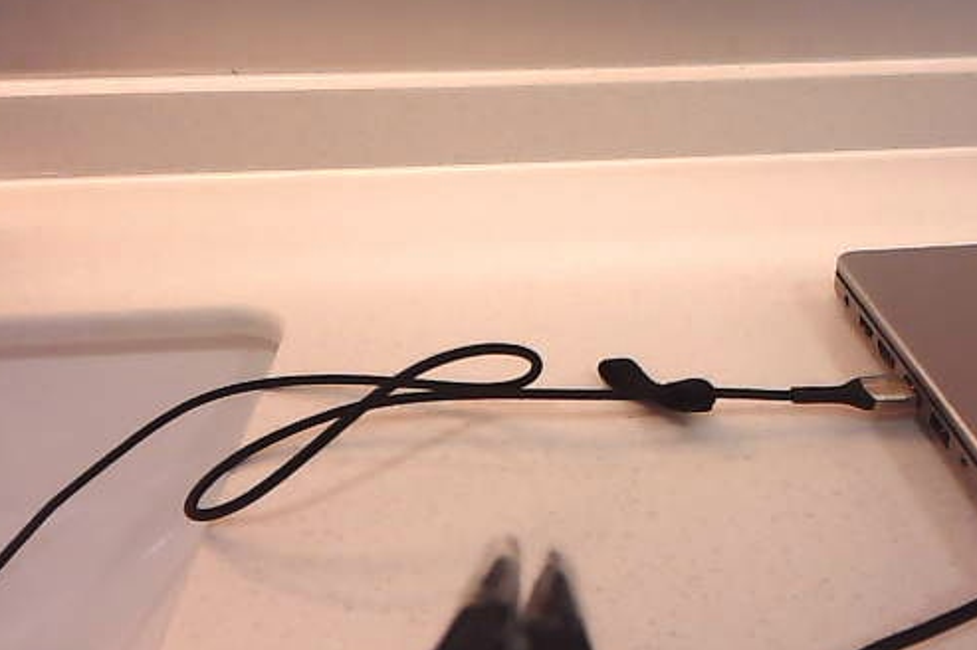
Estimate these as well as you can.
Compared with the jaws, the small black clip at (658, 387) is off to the right.
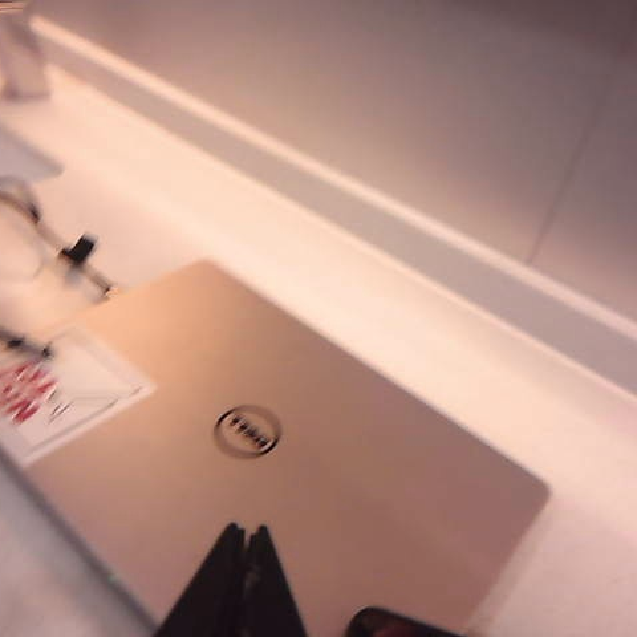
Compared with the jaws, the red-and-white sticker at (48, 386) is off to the left.
